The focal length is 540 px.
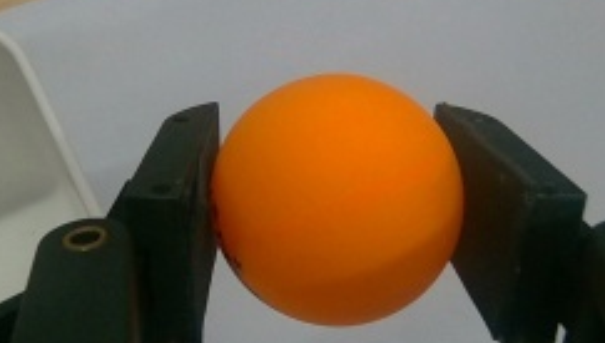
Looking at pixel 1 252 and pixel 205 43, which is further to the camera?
pixel 205 43

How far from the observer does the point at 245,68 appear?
0.277 metres

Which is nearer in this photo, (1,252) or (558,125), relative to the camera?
(1,252)

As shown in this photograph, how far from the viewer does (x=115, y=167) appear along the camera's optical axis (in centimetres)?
24.3

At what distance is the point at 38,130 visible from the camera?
0.188 m

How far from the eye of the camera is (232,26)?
0.944 feet

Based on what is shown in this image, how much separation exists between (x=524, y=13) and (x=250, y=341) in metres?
0.248

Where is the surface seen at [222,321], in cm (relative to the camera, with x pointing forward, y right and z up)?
(22.1, -3.3, -6.1)

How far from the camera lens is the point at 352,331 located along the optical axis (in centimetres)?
22.8

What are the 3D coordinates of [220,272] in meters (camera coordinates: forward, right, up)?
(0.229, -0.035, -0.042)

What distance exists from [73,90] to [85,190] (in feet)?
0.468

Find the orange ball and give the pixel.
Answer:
(337, 200)

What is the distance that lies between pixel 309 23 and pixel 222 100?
2.78 inches

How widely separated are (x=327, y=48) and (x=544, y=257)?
23.0 centimetres

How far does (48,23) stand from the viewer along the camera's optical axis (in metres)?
0.271

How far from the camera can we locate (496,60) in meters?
0.306

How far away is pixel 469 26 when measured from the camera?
31.4cm

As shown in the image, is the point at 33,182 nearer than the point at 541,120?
Yes
